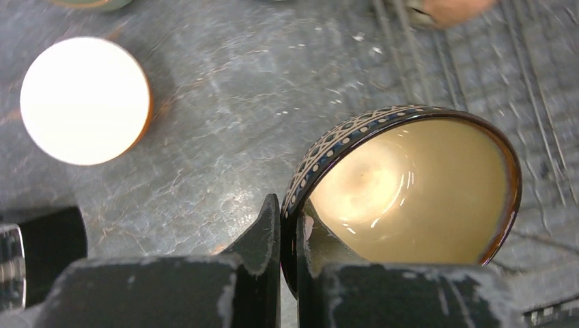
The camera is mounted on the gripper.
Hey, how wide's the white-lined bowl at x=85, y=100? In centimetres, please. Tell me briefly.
Something like 12.0 centimeters.
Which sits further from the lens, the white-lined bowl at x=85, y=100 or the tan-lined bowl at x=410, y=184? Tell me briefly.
The white-lined bowl sits farther back.
